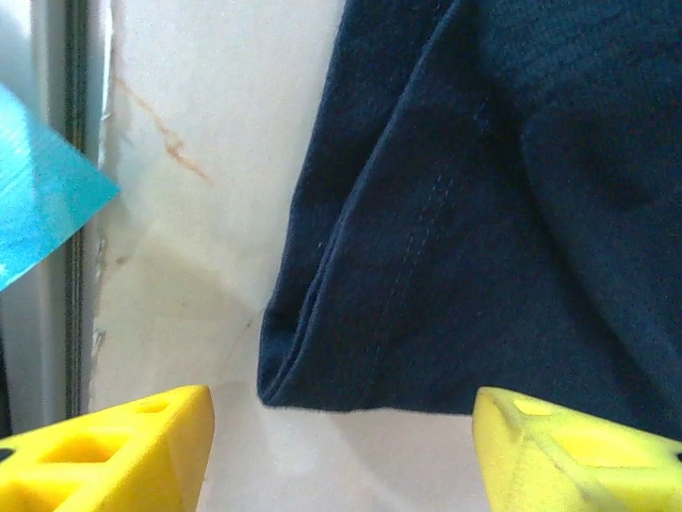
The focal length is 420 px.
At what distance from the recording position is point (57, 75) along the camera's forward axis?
71 millimetres

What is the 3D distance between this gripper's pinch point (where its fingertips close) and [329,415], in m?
0.036

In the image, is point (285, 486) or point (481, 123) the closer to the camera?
point (481, 123)

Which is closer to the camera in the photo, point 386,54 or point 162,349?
point 386,54

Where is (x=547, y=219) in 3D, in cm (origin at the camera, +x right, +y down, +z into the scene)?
(5.1, -0.9, 10.1)

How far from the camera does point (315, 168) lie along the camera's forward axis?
0.279ft

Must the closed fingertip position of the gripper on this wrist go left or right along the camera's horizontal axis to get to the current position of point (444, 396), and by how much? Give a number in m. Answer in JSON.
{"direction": "right", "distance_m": 0.029}

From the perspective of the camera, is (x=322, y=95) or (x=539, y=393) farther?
(x=539, y=393)

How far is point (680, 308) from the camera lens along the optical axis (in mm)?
112

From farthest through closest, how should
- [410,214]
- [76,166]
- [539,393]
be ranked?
[539,393]
[410,214]
[76,166]

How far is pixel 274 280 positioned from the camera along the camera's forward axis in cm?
10.0

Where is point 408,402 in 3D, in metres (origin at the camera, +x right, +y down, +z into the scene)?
(0.019, 0.041, 0.116)

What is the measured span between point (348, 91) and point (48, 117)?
0.054 m

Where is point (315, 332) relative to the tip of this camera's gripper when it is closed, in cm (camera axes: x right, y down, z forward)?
(-0.7, -1.6, 0.4)

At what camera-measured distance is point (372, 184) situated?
8.7 cm

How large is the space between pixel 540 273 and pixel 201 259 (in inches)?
3.40

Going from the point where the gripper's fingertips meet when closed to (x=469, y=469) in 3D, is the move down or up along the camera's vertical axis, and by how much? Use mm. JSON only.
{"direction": "down", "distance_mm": 45}

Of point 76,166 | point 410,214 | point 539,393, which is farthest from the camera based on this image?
point 539,393

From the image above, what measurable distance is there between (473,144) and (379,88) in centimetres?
2.5

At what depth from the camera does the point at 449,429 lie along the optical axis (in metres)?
0.139

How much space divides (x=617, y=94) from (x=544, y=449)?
0.070 meters

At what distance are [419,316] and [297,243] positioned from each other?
38 millimetres

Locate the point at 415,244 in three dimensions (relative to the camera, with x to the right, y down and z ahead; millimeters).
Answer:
(17, -3, 95)

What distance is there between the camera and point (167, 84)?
0.077 meters

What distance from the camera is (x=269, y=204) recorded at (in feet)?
0.299

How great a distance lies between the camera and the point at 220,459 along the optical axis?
12.9 cm

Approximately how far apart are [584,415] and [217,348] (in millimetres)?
83
